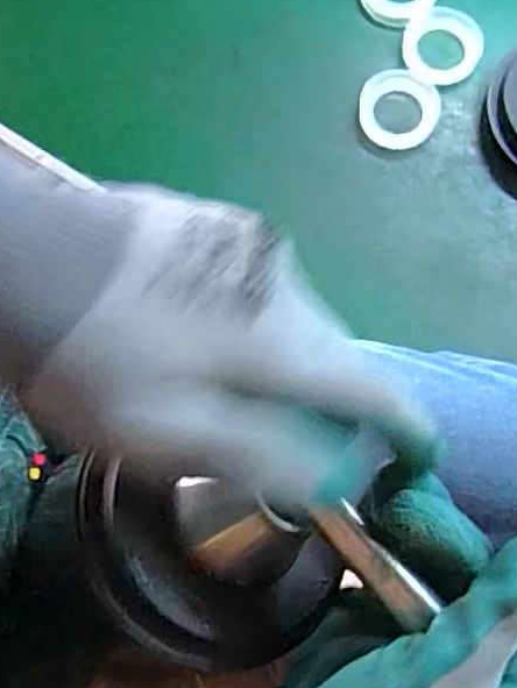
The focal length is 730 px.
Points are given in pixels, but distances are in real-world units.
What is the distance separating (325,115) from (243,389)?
403mm

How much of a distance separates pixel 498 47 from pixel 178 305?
1.507 ft

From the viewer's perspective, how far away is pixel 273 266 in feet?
0.729

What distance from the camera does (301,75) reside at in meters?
0.569

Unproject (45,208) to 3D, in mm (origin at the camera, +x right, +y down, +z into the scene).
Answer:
(-59, -37, 212)

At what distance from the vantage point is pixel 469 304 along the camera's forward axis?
1.692ft

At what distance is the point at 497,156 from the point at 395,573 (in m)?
0.385

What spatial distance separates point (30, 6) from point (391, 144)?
0.308 meters

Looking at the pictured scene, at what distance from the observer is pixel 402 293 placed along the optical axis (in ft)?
1.693

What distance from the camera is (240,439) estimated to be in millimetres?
196

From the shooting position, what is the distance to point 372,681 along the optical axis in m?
0.249

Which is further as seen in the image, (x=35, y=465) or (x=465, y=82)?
(x=465, y=82)

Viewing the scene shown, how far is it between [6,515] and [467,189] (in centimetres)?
38.7

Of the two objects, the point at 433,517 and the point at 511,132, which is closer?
the point at 433,517

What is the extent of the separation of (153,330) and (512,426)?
22.5 cm

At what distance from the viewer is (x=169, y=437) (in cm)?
19.3

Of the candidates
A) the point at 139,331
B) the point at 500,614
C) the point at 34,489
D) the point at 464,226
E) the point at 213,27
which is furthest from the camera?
the point at 213,27

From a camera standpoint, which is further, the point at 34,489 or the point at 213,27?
the point at 213,27

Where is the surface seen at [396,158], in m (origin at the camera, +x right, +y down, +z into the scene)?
(0.102, -0.135, 0.551)

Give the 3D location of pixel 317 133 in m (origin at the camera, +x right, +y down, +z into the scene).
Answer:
(0.044, -0.154, 0.555)

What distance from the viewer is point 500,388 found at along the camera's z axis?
1.213 ft

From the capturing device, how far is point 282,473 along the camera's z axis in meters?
0.196

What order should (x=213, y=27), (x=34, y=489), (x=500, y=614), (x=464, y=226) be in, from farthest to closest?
(x=213, y=27), (x=464, y=226), (x=34, y=489), (x=500, y=614)
